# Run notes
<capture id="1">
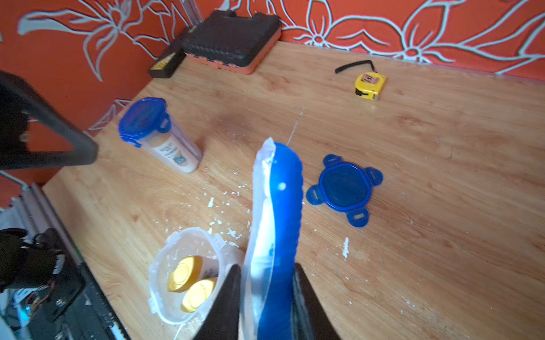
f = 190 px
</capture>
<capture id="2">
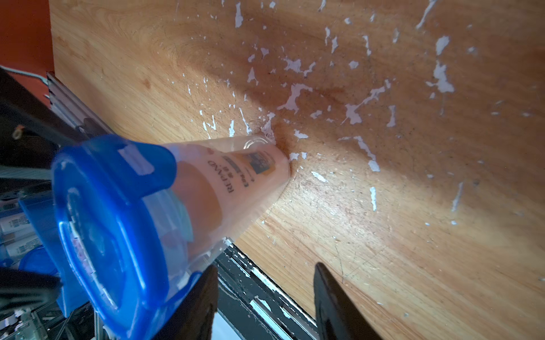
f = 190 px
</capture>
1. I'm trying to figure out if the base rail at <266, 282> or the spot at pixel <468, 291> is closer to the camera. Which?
the spot at pixel <468, 291>
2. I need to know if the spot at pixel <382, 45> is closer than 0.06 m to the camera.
no
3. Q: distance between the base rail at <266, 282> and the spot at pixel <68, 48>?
0.549 m
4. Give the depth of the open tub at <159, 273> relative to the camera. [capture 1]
0.209 m
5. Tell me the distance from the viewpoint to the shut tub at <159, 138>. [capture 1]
0.331 m
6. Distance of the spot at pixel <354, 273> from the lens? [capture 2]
0.178 m
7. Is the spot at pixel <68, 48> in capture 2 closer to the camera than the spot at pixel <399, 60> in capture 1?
yes
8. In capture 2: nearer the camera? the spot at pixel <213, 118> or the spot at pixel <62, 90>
the spot at pixel <213, 118>
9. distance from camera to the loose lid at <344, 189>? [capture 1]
0.328 m
